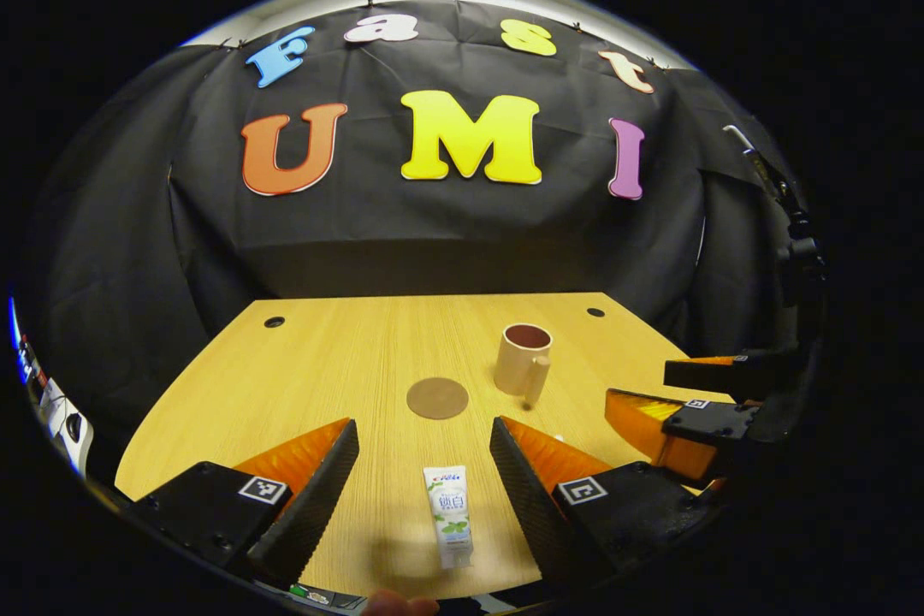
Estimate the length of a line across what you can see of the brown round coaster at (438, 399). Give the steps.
True size ≈ 8.8 cm
Opposite edges: (406, 398), (469, 398)
Size in pixels = 469 - 406 = 63 px
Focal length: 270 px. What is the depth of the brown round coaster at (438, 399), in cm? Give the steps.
Depth = focal length * true size / size in pixels = 270 * 8.8 / 63 = 37.7 cm
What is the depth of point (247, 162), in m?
0.467
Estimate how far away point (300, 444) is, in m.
0.105
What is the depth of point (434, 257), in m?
0.642
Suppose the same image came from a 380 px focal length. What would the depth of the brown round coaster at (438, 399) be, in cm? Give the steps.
Depth = focal length * true size / size in pixels = 380 * 8.8 / 63 = 53.1 cm
